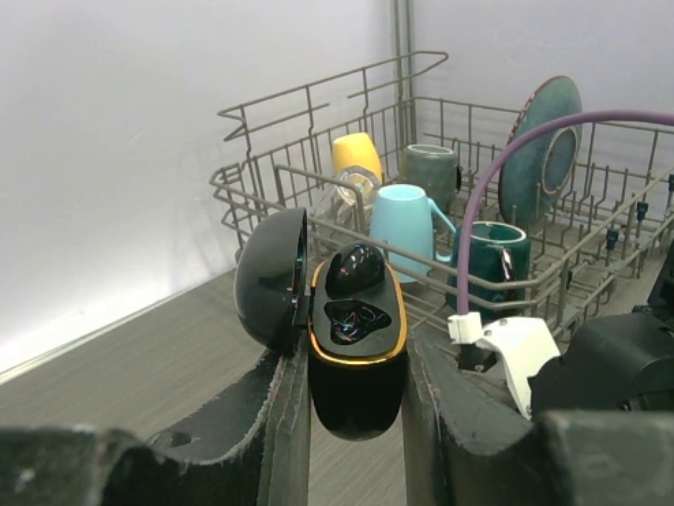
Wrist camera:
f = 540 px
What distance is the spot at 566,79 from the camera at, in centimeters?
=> 68.0 cm
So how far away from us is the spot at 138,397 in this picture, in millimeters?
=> 587 mm
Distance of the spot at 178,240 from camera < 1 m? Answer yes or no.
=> Yes
